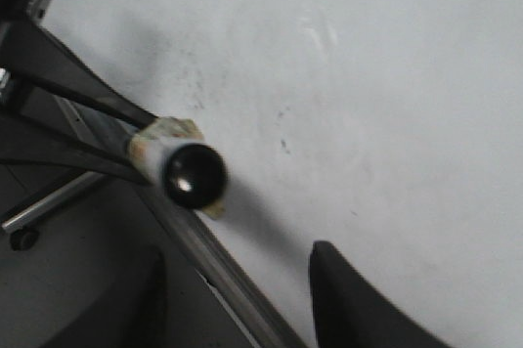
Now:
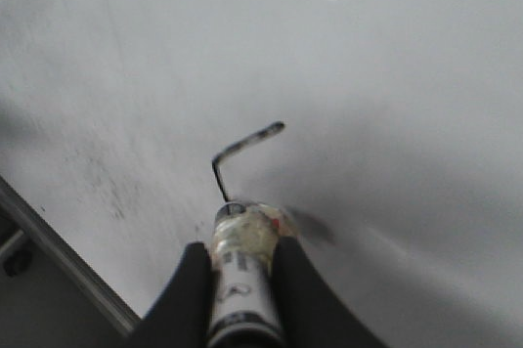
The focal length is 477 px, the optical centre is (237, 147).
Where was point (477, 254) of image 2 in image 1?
out of view
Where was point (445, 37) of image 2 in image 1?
out of view
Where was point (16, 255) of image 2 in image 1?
[24, 230]
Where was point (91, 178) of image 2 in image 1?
[177, 71]
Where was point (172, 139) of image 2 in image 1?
[275, 24]
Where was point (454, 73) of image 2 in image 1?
out of view
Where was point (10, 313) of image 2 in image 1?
[4, 286]
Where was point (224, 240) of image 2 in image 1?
moved
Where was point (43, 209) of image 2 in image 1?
hidden
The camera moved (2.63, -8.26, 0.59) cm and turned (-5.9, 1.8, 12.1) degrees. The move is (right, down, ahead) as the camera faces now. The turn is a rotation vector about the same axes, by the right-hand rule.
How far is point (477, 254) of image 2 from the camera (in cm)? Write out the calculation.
In image 1: out of view, so can't triangulate
Estimated depth: about 15.2 cm
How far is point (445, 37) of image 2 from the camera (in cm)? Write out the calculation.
In image 1: out of view, so can't triangulate
Estimated depth: about 14.2 cm
